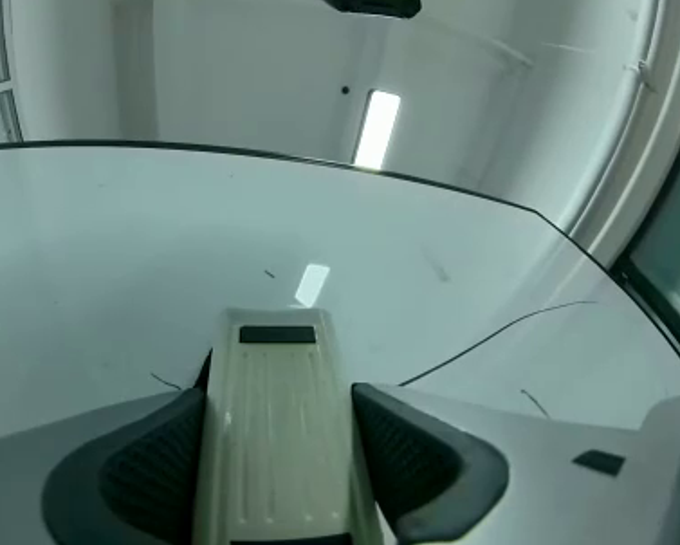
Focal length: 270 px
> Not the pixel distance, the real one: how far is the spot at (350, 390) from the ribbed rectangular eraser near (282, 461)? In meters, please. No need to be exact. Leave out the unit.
0.03
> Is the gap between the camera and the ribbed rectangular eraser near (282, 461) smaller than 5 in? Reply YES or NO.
YES
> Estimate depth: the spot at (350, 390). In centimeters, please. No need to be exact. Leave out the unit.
9
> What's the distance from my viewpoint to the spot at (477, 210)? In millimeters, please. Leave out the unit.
459
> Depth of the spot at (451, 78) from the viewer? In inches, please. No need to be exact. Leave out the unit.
73
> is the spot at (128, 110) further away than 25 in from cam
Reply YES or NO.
YES
